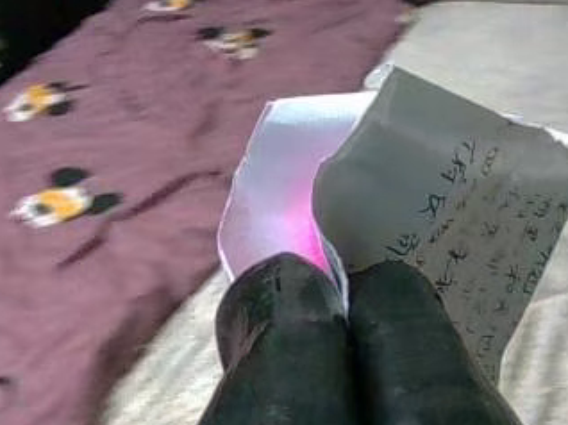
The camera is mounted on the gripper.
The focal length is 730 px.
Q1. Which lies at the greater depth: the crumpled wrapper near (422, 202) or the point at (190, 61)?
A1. point at (190, 61)

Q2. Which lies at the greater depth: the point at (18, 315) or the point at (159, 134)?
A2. point at (159, 134)

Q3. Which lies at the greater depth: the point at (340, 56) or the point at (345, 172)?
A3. point at (340, 56)

